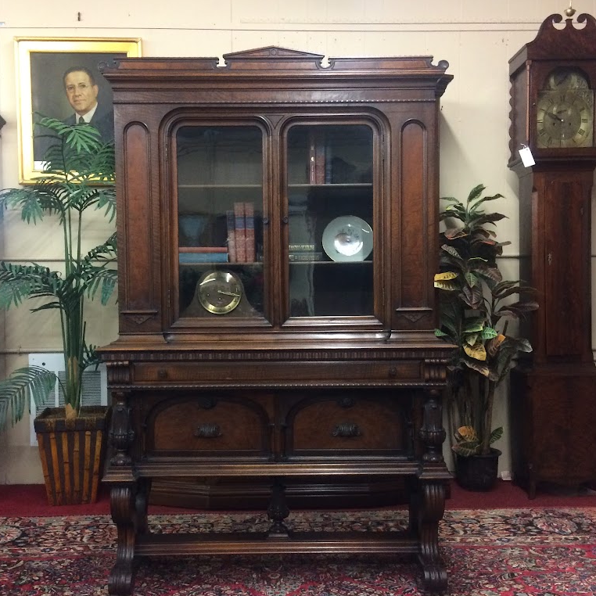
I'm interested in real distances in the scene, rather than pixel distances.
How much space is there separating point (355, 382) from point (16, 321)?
79.1 inches

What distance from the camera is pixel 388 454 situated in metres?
2.30

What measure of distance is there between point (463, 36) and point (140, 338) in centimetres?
234

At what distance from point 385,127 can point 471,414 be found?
63.8 inches

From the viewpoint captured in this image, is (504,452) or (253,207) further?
(504,452)

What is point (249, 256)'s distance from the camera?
2.43 m

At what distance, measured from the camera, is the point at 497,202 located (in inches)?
133

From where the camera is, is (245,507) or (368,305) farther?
(245,507)

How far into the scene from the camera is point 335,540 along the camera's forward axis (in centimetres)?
232

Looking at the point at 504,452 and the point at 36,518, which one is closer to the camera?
the point at 36,518

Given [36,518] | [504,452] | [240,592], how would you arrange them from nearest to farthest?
[240,592] → [36,518] → [504,452]

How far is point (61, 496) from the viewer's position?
3011mm

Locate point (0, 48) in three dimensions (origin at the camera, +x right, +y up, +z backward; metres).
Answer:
(-1.53, 1.28, -3.23)

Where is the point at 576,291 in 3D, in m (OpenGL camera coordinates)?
(1.37, 0.03, -3.14)

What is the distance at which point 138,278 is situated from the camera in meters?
2.32

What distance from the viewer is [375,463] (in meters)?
2.27

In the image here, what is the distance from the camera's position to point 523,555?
2.51 meters

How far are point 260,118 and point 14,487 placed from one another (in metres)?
2.33

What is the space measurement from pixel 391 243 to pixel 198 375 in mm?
855

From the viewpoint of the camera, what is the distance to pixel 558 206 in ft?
10.3

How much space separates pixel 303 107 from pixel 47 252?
170 cm

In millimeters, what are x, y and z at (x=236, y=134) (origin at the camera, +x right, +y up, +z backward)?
(-235, 621, -2412)

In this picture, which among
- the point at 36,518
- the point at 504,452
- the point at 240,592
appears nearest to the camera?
the point at 240,592
